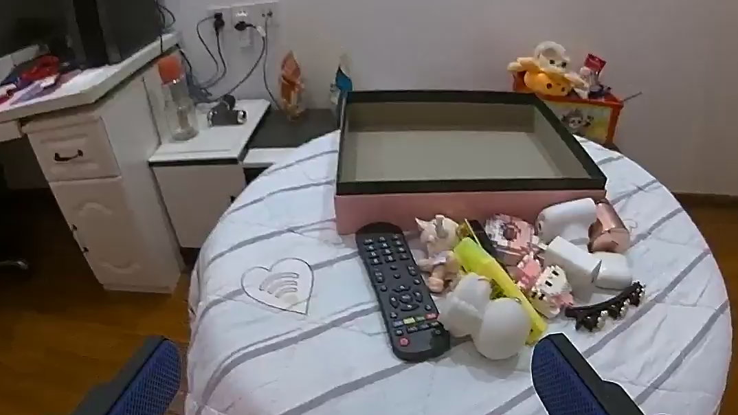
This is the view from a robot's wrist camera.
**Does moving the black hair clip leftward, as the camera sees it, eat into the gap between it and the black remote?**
yes

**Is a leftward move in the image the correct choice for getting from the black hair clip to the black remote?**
yes

